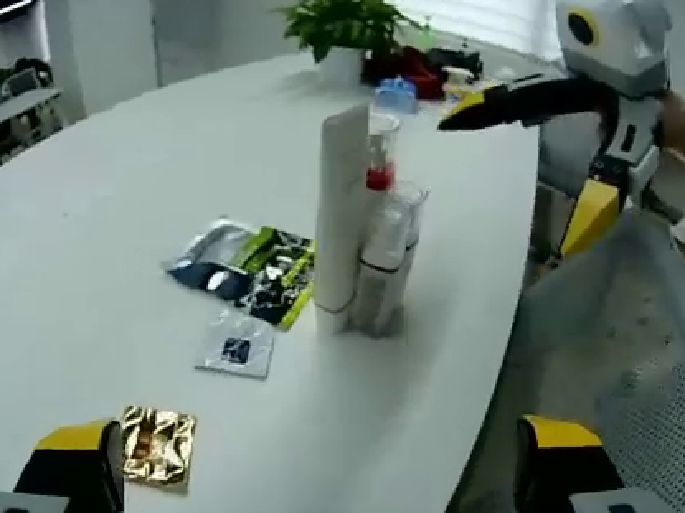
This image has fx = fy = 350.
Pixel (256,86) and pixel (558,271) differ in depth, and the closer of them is pixel (558,271).
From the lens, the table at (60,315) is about 27.8 centimetres away.
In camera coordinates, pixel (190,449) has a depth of 20.7 centimetres.
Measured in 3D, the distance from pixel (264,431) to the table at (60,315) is 25.8 centimetres.
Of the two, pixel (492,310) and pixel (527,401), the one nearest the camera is pixel (527,401).
